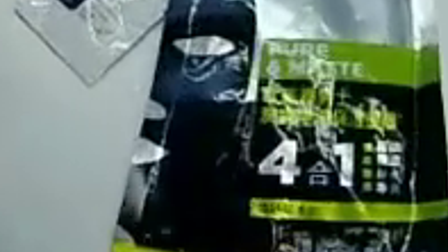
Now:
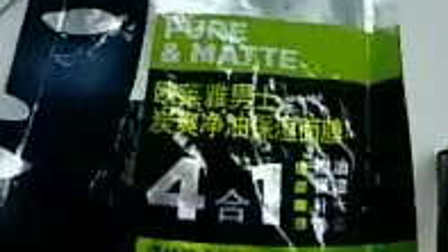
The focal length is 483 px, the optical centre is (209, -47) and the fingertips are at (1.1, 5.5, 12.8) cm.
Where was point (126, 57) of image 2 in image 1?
[240, 71]
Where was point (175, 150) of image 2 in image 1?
[278, 136]
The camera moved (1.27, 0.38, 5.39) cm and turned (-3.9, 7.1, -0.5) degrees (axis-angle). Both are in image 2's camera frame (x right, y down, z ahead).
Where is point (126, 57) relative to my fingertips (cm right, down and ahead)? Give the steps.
Same point in image 1: (240, 71)
Lens distortion: small
Corrected for the turn = (240, 71) rotated by (3.9, -7.1, 0.5) degrees = (179, 37)
Shift in x = 179 - 126 = 53 px
Pixels from centre = 179 - 209 = -30 px
Depth = (focal length * move right - pixels from centre * move ahead) / shift = (483 * 1.27 - (-30) * 5.39) / 53 = (613.41 - (-161.7)) / 53 = 775.11 / 53 = 14.6 cm
Right of the camera = (x - centre x) * depth / focal length = (126 - 209) * 14.6 / 483 = -2.5 cm
Down from the camera = (y - centre y) * depth / focal length = (57 - (-47)) * 14.6 / 483 = 3.1 cm
From the fingertips = (right, down, depth) - fingertips = (-2.5, 3.1, 14.6) - (1.1, 5.5, 12.8) = (-3.6, -2.4, 1.8) cm
If I closed now, would that point be between the fingertips? no
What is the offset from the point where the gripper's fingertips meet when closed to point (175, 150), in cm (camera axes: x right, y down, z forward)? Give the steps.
Same point in image 1: (278, 136)
Lens distortion: large, but it mostly cancels out here
Corrected for the turn = (278, 136) rotated by (3.9, -7.1, 0.5) degrees = (215, 98)
Shift in y = 98 - 150 = -52 px
Pixels from centre = 98 - (-47) = 145 px
Depth = (focal length * move down - pixels from centre * move ahead) / shift = (483 * 0.38 - 145 * 5.39) / (-52) = (183.54 - 781.55) / (-52) = -598.01 / (-52) = 11.5 cm
Right of the camera: about -0.9 cm
Down from the camera: about 5.0 cm
From the fingertips = (right, down, depth) - fingertips = (-0.9, 5.0, 11.5) - (1.1, 5.5, 12.8) = (-2.0, -0.5, -1.3) cm
If I closed now, would that point be between the fingertips? yes
